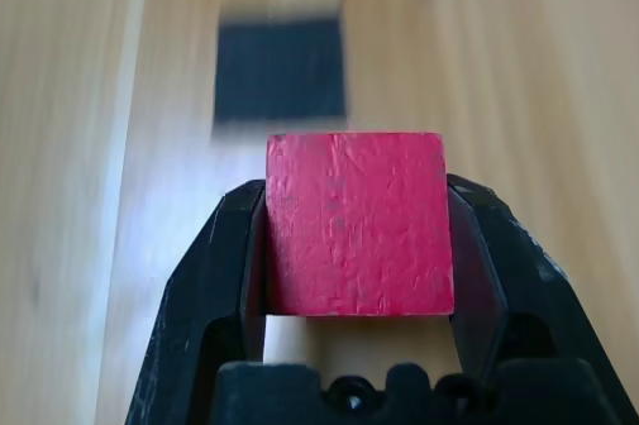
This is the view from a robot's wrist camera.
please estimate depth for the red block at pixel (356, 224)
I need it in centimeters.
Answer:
That's 11 centimeters.
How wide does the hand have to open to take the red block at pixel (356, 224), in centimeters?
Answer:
About 4 centimeters, judging by the image.
